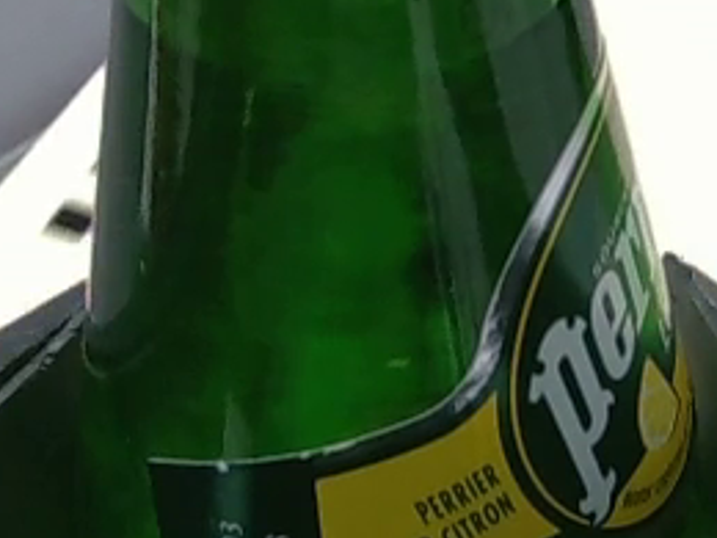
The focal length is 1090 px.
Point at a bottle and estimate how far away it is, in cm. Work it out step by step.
Position in the image: (387, 409)
Opposite edges: (100, 168), (625, 135)
Size in pixels = √((625 - 100)² + (168 - 135)²) = 526 px
Actual size ≈ 3.9 cm
Distance from the camera = focal length × actual size / size in pixels = 1090 × 3.9 / 526 = 8.1 cm
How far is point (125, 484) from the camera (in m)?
0.09
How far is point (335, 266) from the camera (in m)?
0.07
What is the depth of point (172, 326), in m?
0.08
